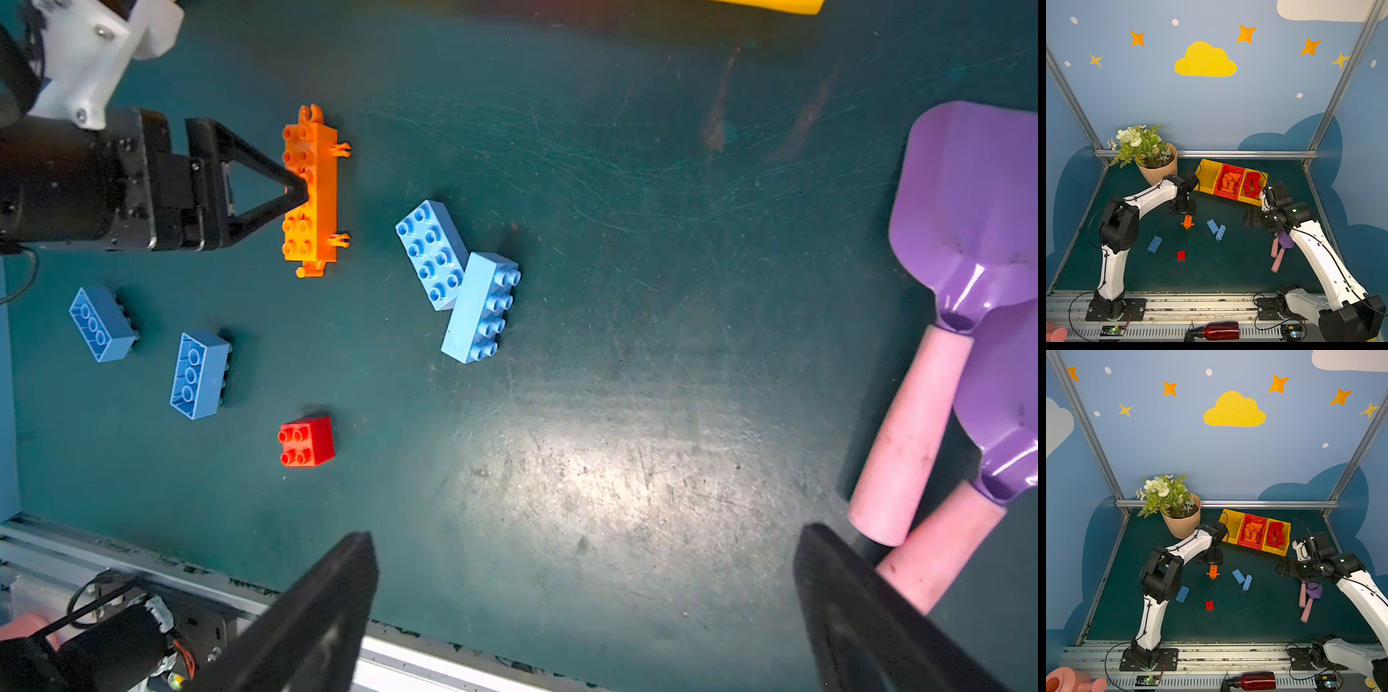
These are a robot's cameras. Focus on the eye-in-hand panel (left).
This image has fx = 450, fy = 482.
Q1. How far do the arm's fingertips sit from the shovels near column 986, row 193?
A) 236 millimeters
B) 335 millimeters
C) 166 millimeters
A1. A

